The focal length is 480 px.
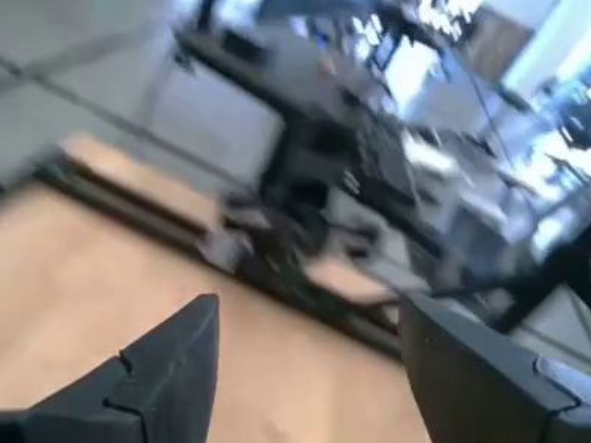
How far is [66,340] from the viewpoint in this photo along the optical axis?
0.546m

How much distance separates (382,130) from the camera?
1.317 metres

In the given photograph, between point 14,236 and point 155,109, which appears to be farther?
point 155,109

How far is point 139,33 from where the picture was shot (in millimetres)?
3925

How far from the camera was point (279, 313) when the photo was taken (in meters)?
0.746

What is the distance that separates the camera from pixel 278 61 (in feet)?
4.068

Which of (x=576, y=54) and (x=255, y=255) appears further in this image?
(x=576, y=54)

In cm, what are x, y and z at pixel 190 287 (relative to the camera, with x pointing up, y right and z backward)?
(-9.7, -15.6, -70.3)

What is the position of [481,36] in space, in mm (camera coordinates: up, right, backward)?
(1914, 1910, -5131)

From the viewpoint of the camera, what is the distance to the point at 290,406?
24.38 inches

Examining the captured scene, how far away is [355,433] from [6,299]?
0.469 meters

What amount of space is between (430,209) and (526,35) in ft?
15.436

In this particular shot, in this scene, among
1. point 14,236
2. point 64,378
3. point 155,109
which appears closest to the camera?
point 64,378

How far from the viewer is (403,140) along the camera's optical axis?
1351 millimetres

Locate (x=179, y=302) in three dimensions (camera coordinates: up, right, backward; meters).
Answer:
(-0.114, -0.165, -0.673)

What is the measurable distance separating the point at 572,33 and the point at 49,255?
5.467 metres

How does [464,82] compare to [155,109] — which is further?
[464,82]

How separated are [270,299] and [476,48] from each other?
5.201 meters

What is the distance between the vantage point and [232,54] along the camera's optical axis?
1.149 m

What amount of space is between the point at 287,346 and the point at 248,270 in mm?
136

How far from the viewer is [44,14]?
3437 mm

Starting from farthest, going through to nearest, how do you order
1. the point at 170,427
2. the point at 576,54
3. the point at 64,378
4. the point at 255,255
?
the point at 576,54 → the point at 255,255 → the point at 64,378 → the point at 170,427

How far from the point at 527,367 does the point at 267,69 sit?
1168 millimetres
